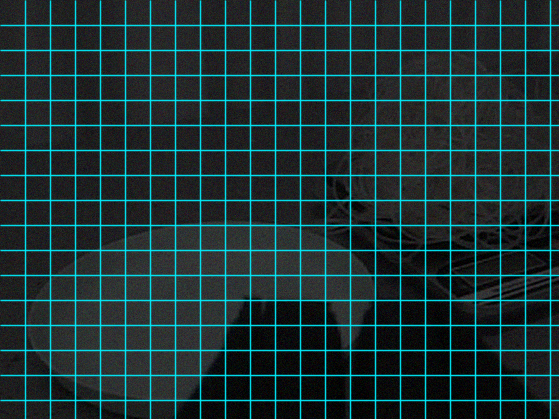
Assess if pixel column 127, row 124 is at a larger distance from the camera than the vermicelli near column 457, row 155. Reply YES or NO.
YES
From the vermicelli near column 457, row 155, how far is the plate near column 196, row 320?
Around 183 mm
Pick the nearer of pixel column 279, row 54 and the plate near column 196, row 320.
The plate near column 196, row 320
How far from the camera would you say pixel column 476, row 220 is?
Around 483 mm
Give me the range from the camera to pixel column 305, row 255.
Around 510 mm
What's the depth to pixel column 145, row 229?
Around 581 mm
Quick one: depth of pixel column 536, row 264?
Around 463 mm
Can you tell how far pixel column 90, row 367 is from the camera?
Around 418 mm
